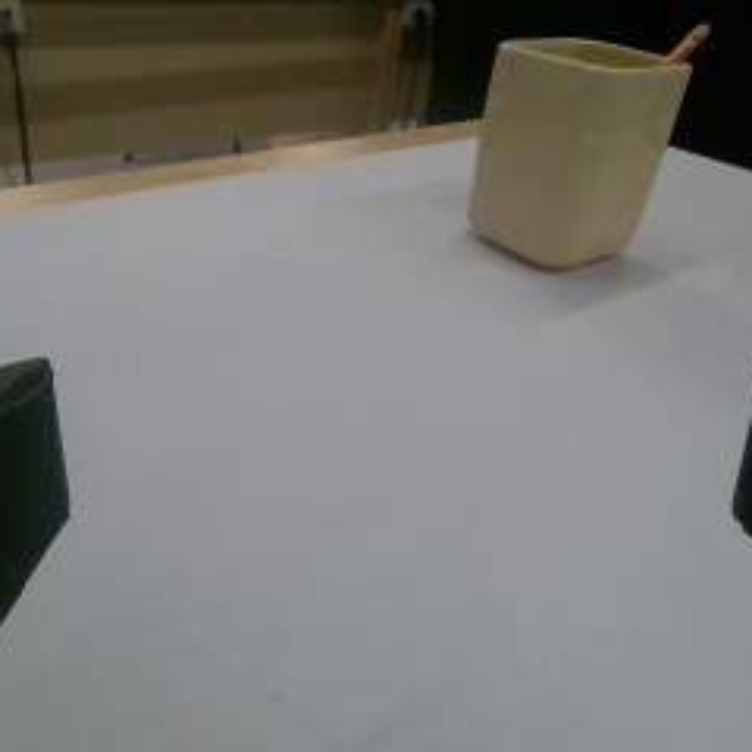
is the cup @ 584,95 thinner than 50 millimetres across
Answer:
no
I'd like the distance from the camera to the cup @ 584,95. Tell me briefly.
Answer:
The camera sees the cup @ 584,95 at a depth of 336 millimetres.
